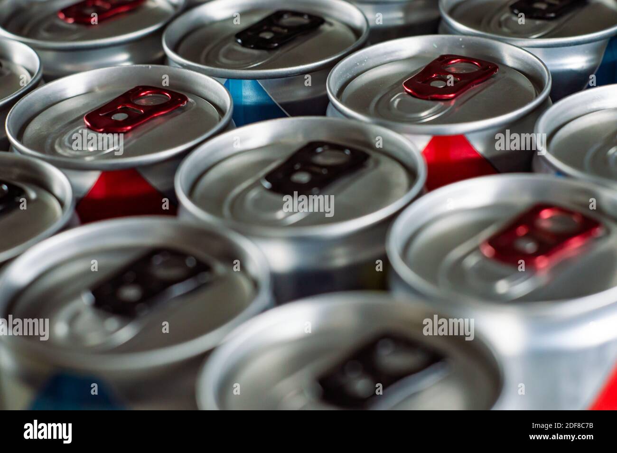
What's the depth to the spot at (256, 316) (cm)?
In camera coordinates, the spot at (256, 316) has a depth of 22.6 cm.
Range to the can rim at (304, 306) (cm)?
The can rim at (304, 306) has a depth from the camera of 22.7 cm.
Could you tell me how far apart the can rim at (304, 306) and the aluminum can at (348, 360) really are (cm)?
From the can rim at (304, 306) to the aluminum can at (348, 360) it is 1.4 cm.
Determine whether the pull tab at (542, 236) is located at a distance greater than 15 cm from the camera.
yes
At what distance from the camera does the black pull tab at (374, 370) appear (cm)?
Looking through the camera, the black pull tab at (374, 370) is about 21.7 cm away.
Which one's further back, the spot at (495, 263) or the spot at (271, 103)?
Seen from the camera, of the spot at (495, 263) and the spot at (271, 103) the further one is the spot at (271, 103).
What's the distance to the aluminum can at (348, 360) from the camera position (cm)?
The aluminum can at (348, 360) is at a depth of 22.0 cm.
